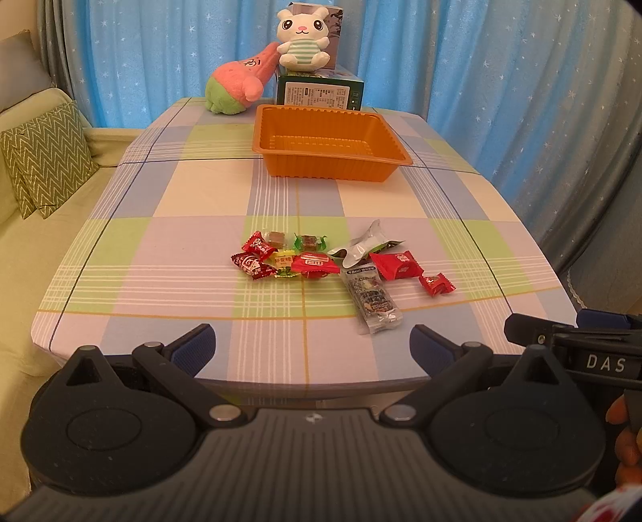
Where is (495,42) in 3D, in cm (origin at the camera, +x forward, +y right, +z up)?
(66.9, 61.2, 70.8)

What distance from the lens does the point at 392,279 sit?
1.123 feet

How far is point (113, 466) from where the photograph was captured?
3.6cm

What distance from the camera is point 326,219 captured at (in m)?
0.444

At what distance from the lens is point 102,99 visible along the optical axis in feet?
3.369

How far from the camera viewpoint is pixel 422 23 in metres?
0.693

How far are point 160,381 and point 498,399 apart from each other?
8.9 cm

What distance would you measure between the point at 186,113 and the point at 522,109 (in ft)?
3.775

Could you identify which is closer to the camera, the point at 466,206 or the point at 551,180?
the point at 466,206

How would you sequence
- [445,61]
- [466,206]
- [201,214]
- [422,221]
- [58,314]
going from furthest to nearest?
[445,61] → [466,206] → [422,221] → [201,214] → [58,314]

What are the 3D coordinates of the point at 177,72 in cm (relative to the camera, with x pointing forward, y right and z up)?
(94.4, -53.9, 72.0)

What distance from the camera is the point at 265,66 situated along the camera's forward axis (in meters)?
0.675

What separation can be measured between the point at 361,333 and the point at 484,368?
9.49 inches

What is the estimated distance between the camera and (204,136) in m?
0.600

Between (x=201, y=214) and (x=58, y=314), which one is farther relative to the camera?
(x=201, y=214)

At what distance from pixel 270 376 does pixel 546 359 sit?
0.805 ft

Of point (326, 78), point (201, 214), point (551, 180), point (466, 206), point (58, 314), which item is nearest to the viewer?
point (58, 314)

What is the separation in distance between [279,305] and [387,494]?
295 millimetres

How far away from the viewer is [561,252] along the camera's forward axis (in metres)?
1.096

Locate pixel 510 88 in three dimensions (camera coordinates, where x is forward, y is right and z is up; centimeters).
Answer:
(77.3, 70.7, 59.1)

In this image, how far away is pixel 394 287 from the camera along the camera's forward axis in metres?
0.365

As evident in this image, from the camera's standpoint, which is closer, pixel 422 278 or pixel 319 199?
pixel 422 278

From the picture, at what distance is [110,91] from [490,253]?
5.127ft
